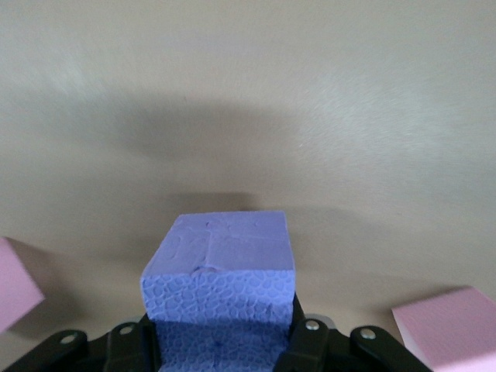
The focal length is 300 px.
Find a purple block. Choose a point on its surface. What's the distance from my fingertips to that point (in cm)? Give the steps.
Where the fingertips would meet: pixel (230, 296), depth ~ 16.4 cm
Purple block: pixel (218, 280), depth ~ 11.2 cm
Ahead = object depth - fingertip depth = 11.2 - 16.4 = -5.2 cm
Right of the fingertips ~ -0.1 cm
Down from the fingertips ~ -2.5 cm
Total distance = sqrt(ahead**2 + right**2 + down**2) = sqrt((-5.2)**2 + (-0.1)**2 + (-2.5)**2) = 5.8 cm
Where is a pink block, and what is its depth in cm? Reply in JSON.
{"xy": [448, 329], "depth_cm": 18.6}
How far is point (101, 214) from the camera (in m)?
0.220
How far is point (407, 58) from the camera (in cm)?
18.4
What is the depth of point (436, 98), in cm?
18.7
